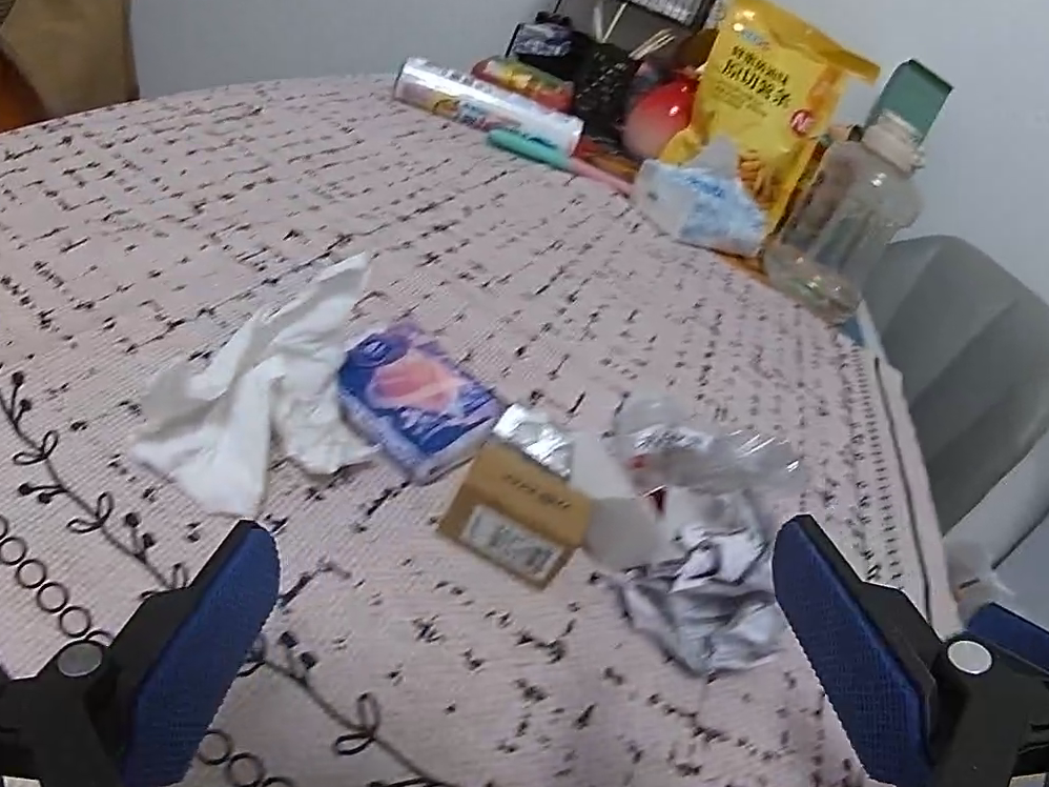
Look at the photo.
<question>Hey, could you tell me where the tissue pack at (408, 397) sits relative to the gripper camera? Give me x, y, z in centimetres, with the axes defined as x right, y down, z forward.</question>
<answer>[-4.5, 2.0, 25.5]</answer>
